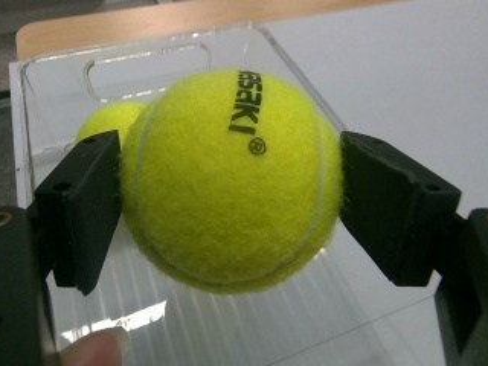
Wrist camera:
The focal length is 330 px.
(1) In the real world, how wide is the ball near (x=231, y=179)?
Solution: The ball near (x=231, y=179) is roughly 6.5 cm across.
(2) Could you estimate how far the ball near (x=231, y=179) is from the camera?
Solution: From where the picture was taken, the ball near (x=231, y=179) is about 8.6 cm away.
